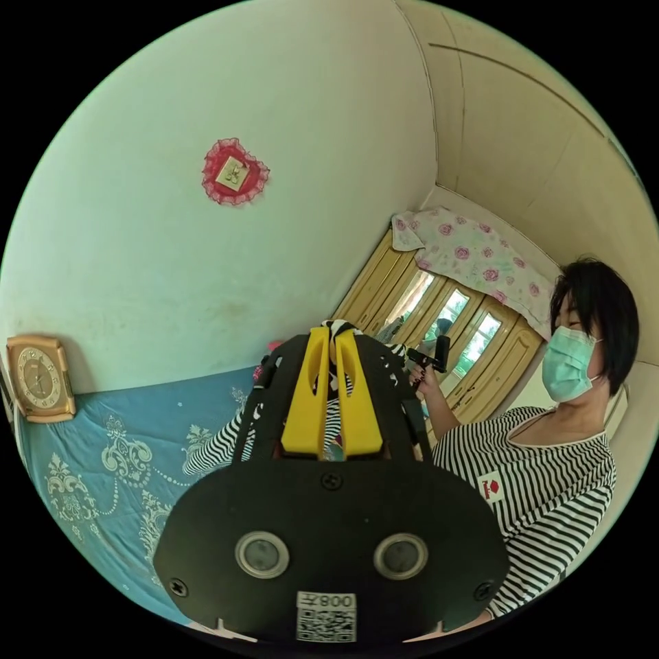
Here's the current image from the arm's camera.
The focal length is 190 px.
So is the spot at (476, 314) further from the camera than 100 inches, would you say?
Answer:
nope
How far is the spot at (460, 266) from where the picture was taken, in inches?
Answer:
Maybe 52.3 inches.
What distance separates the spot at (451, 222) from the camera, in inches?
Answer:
Close to 53.5 inches.
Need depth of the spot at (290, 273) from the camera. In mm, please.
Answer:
Roughly 1129 millimetres from the viewpoint.
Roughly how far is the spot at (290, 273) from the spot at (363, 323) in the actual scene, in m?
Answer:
0.857 metres
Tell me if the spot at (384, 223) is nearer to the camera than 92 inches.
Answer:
yep
